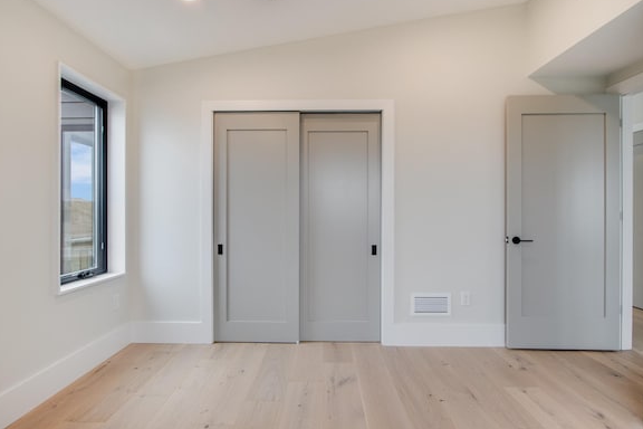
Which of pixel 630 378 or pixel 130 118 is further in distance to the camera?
pixel 130 118

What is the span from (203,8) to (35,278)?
207 cm

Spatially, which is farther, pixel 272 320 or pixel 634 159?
pixel 634 159

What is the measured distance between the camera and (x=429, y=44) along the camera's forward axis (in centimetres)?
322

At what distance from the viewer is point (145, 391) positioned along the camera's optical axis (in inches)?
93.3

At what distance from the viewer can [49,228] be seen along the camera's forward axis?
7.70 ft

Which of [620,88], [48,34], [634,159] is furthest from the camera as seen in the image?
[634,159]

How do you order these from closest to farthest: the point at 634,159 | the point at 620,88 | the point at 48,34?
the point at 48,34 → the point at 620,88 → the point at 634,159

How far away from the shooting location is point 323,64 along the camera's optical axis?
127 inches

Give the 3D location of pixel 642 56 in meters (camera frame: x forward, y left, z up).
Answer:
(2.71, -2.37, 1.16)

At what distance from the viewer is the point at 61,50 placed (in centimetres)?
249

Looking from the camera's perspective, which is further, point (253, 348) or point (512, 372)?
point (253, 348)

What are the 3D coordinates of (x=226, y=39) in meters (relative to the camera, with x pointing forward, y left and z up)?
(3.03, 0.78, 1.43)

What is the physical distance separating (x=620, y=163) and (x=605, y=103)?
52cm

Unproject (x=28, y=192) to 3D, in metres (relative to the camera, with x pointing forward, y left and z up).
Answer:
(2.19, 1.73, 0.13)

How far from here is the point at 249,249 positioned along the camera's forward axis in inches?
130

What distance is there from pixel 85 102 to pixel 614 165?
14.3 ft

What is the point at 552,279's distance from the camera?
3080mm

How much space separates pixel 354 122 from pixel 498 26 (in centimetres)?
148

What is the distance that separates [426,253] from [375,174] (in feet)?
2.72

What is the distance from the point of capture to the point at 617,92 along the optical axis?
10.1 ft

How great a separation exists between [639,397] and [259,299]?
279cm

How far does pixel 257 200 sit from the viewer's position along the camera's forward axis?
129 inches
